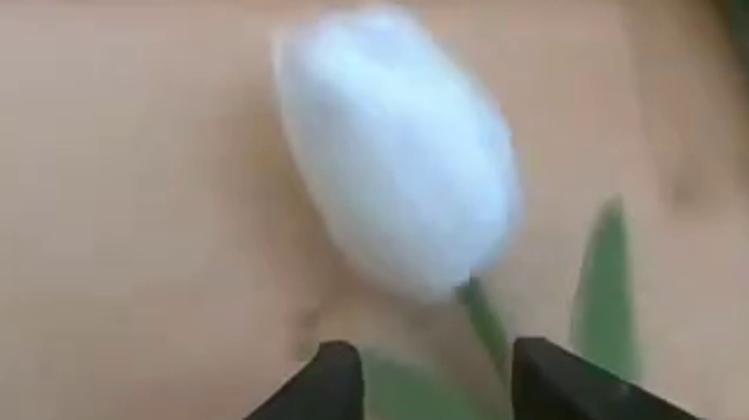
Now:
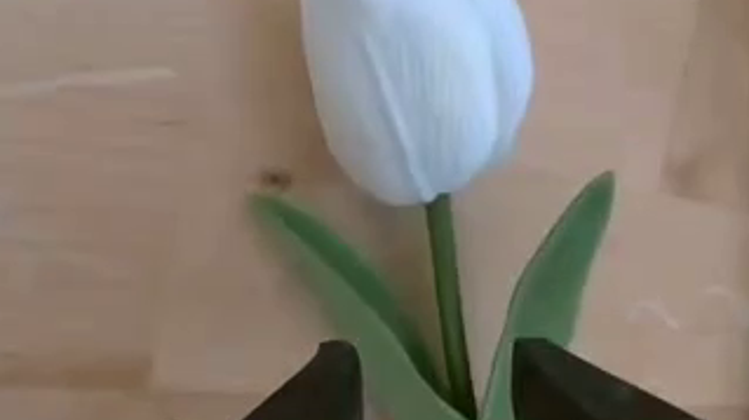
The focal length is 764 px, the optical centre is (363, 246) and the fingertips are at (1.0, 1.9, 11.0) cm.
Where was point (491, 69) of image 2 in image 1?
[480, 140]
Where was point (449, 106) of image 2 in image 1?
[448, 185]
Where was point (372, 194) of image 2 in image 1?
[408, 295]
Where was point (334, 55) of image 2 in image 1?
[336, 174]
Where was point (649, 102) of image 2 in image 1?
[624, 134]
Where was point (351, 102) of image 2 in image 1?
[363, 208]
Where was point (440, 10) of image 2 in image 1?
[419, 104]
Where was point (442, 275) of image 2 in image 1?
[497, 352]
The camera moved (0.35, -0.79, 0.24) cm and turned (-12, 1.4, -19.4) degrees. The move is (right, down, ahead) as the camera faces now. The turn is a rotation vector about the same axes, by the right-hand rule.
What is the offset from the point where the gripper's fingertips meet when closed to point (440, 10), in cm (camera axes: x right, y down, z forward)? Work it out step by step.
In image 1: (419, 104)
Lens distortion: small
Without the rotation = (419, 104) rotated by (12, -1.4, 19.4) degrees = (478, -41)
Disparity in y = -41 - 10 = -51 px
Pixels from centre = -41 - 246 = -287 px
Depth = (focal length * move down - pixels from centre * move ahead) / disparity = (764 * (-0.79) - (-287) * 0.24) / (-51) = (-603.56 - (-68.88)) / (-51) = -534.68 / (-51) = 10.5 cm
Right of the camera = (x - centre x) * depth / focal length = (440 - 363) * 10.5 / 764 = 1.1 cm
Down from the camera = (y - centre y) * depth / focal length = (10 - 246) * 10.5 / 764 = -3.2 cm
From the fingertips = (right, down, depth) - fingertips = (1.1, -3.2, 10.5) - (1.0, 1.9, 11.0) = (0.1, -5.1, -0.5) cm
Would the fingertips close on that exact spot? no
